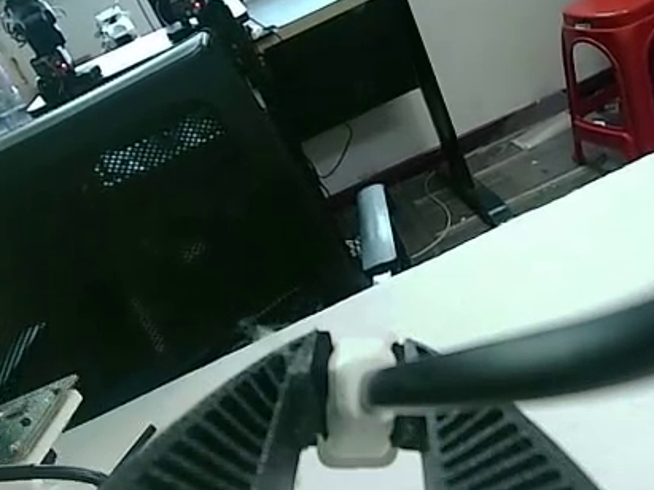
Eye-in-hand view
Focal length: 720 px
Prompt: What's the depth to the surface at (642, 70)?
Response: 59.3 in.

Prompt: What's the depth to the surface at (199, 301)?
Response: 25.0 in.

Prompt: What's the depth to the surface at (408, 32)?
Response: 62.7 in.

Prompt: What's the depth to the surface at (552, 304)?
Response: 15.5 in.

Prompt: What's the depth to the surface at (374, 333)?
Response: 17.5 in.

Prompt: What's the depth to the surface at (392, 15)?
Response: 61.3 in.

